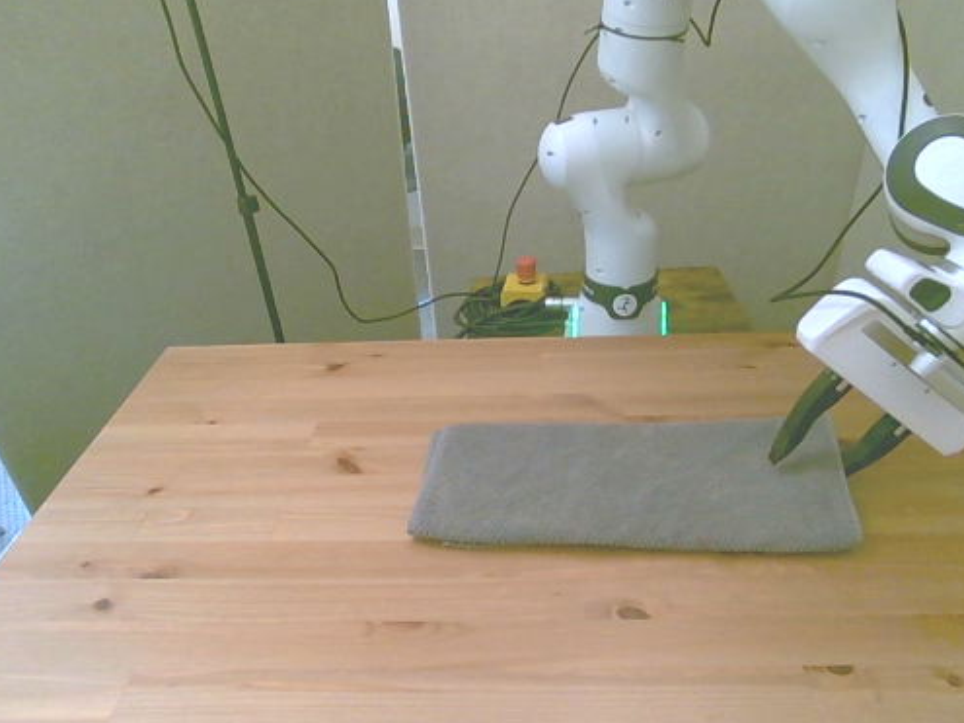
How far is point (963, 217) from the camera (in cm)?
60.1
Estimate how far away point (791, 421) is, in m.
0.69
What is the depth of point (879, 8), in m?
0.69
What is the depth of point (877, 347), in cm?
64.0
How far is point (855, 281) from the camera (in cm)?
63.5
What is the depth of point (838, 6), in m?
0.67
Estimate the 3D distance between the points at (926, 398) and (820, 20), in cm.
35.1
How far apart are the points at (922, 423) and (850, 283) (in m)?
0.15
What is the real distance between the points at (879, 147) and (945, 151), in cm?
15.0
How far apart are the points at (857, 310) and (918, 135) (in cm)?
15.2
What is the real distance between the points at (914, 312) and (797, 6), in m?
0.30
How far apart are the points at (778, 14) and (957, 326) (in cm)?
33.3
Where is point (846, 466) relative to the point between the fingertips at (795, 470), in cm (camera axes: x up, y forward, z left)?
0.4, -0.9, -4.4
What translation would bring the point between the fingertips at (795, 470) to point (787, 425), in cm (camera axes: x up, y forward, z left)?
4.3, -2.3, 1.6
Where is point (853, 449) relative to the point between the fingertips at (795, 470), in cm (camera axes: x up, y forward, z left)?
2.0, -0.5, -5.3
